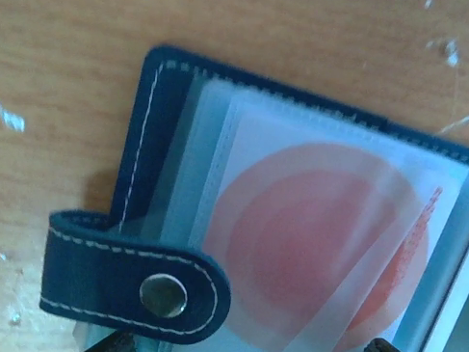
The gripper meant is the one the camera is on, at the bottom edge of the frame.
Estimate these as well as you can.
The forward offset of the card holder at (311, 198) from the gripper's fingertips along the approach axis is 0.7 cm.
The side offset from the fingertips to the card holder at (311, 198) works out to 1.2 cm right.
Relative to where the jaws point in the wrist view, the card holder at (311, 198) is 3.9 cm up.
